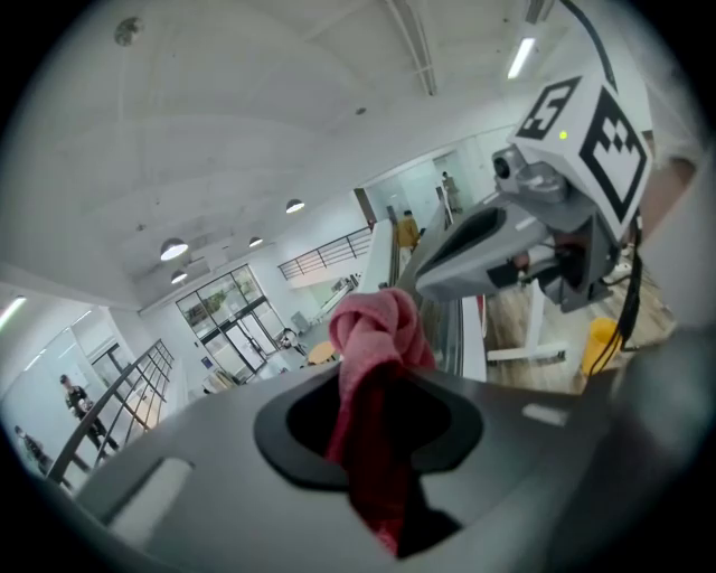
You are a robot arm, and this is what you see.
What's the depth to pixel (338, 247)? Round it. ~230in
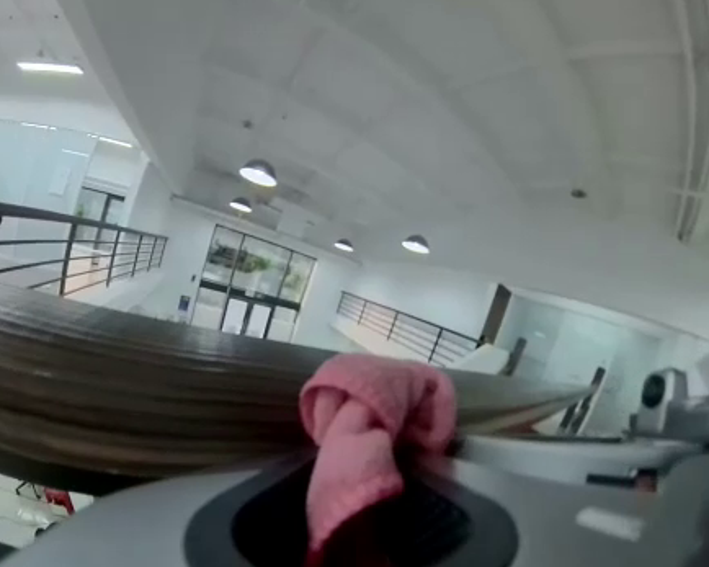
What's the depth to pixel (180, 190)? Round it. ~204in
